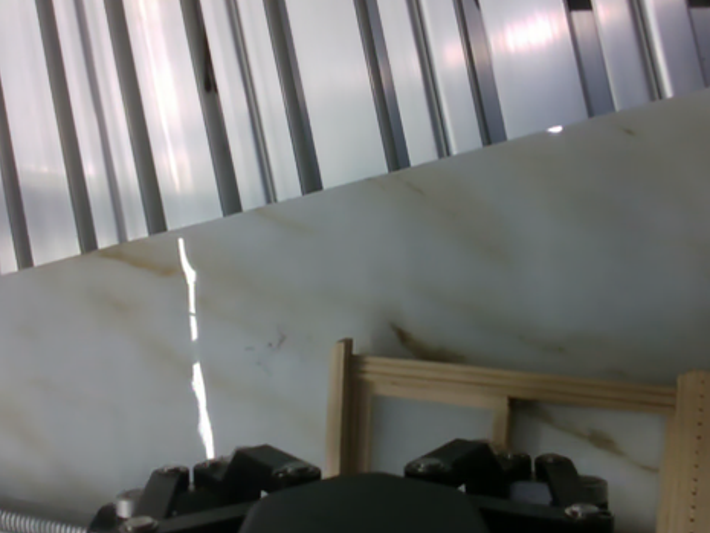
What is the true 3D distance from the surface at (458, 184) to the surface at (579, 49) in mm? Format: JSON
Answer:
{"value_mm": 66}
distance camera the surface at (477, 158)
Use mm. Format: JSON
Answer:
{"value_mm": 267}
From the camera's point of view, how much farther is the surface at (121, 382) than the surface at (570, 303) in mm? Format: JSON
Answer:
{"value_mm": 73}
I need to know if the surface at (365, 187) is closer than 700 millimetres to the camera. Format: JSON
Answer:
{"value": true}
Find the distance between the surface at (579, 49) and the camera. Use mm. Format: JSON
Answer:
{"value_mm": 254}
What's the distance to the surface at (458, 184) from the camera position in mm? Format: JSON
Answer:
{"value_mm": 269}
